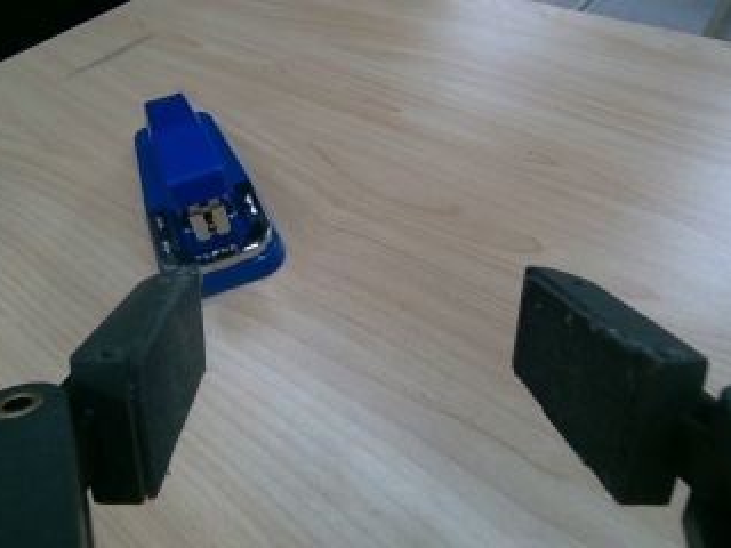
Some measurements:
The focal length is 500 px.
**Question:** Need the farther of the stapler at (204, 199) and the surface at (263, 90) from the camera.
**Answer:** The surface at (263, 90).

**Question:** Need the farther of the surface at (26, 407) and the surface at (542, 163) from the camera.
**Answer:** The surface at (542, 163).

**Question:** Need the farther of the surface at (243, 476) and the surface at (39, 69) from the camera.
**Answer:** The surface at (39, 69).

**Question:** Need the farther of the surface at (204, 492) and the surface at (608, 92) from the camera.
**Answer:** The surface at (608, 92).

